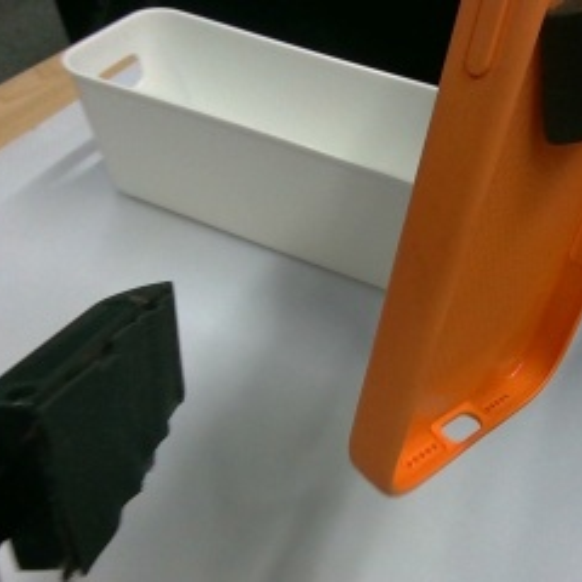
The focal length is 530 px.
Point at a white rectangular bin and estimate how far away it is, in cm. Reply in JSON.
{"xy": [250, 146], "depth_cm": 28.2}
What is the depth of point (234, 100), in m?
0.38
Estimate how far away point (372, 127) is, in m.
0.35
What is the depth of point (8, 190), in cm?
35.7
